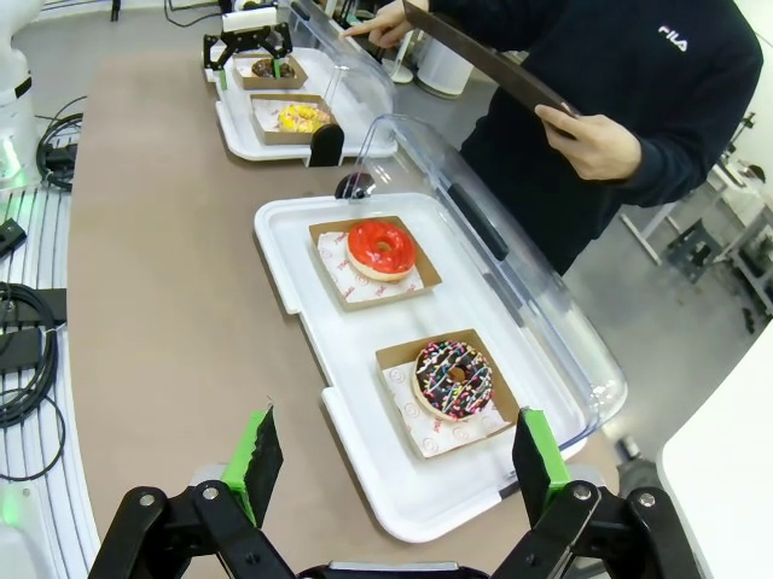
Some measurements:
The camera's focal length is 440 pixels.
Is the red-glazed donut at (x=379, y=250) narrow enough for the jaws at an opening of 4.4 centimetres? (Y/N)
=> N
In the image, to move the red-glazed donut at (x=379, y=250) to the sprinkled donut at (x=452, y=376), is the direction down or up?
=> down
